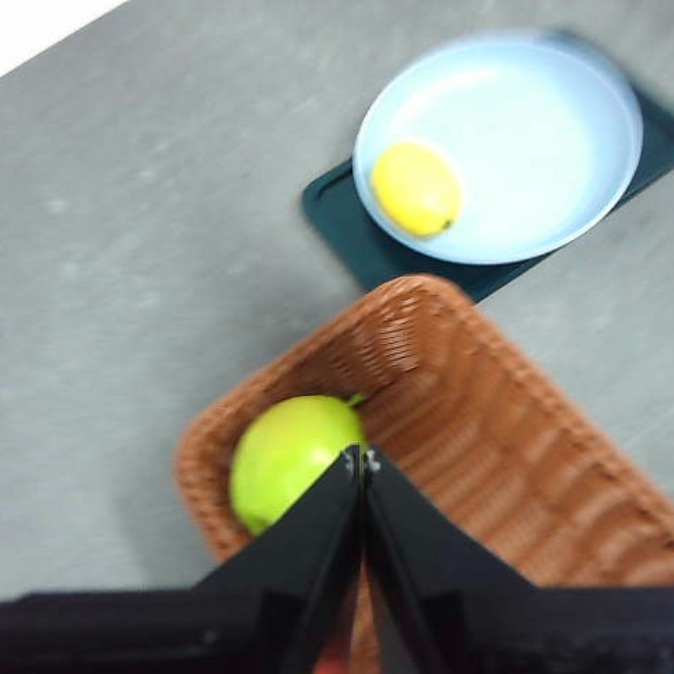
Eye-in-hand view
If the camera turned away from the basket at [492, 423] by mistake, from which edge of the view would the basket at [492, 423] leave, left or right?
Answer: right
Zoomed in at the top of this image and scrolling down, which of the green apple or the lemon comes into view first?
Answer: the lemon
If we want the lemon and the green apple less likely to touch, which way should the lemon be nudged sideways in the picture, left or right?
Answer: right
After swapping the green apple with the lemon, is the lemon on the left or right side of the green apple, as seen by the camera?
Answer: left
